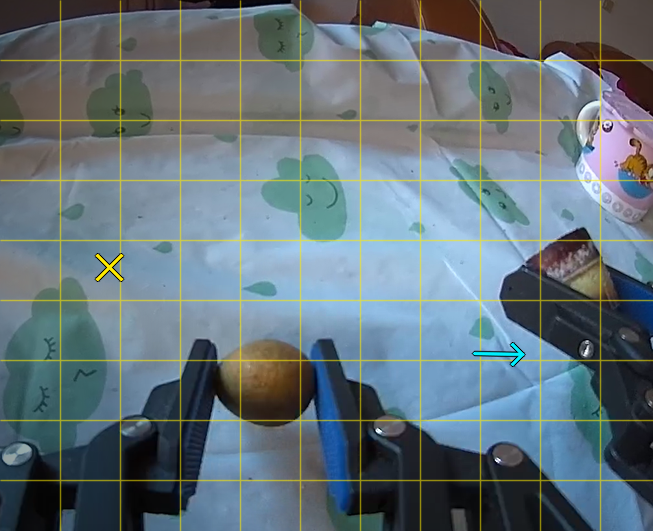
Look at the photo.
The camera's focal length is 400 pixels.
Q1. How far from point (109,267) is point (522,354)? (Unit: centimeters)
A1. About 18.7 centimetres.

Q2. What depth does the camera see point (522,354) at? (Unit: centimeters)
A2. About 16.3 centimetres.

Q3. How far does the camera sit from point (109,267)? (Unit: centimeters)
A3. About 14.9 centimetres.

